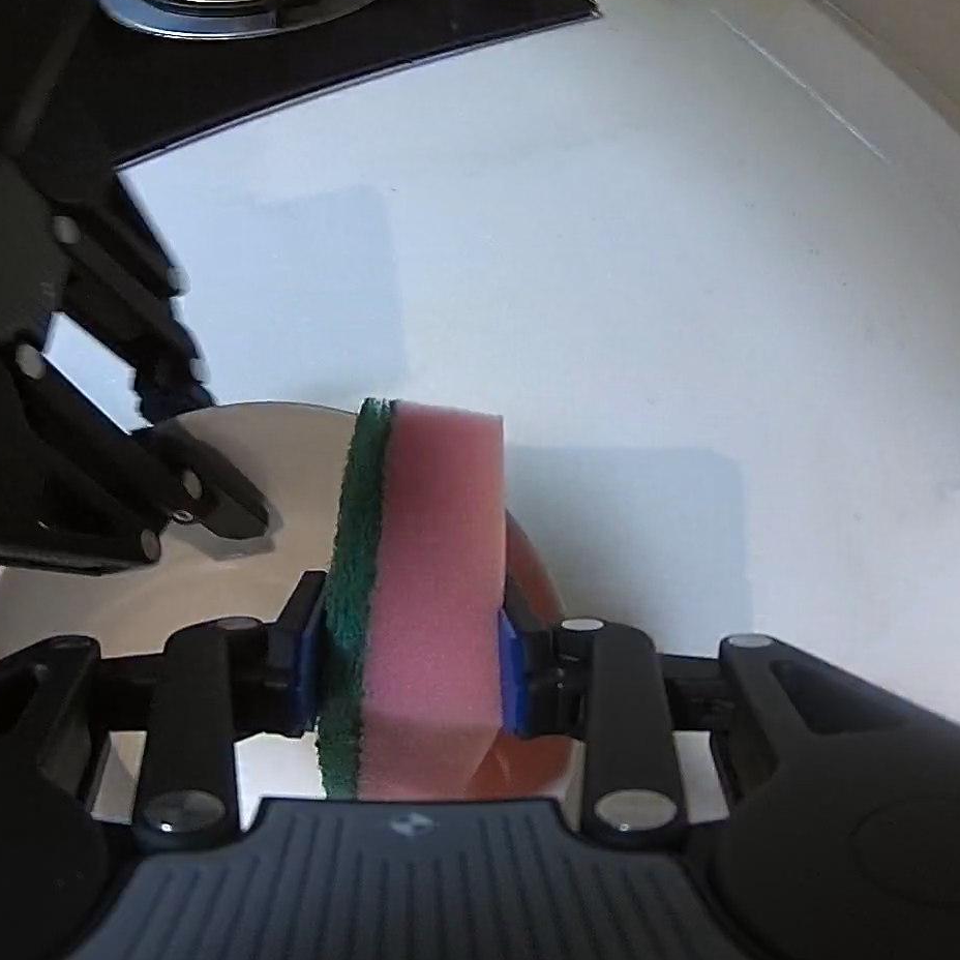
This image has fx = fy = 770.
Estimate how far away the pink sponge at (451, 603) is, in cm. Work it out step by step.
True span ≈ 2.0 cm
Opposite edges: (370, 600), (500, 606)
Span in the image = √((500 - 370)² + (606 - 600)²) = 130 px
Depth = focal length · true span / span in the image = 770 · 2.0 / 130 = 11.8 cm
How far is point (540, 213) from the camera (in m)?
0.339
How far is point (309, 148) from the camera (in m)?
0.356
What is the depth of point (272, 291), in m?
0.315
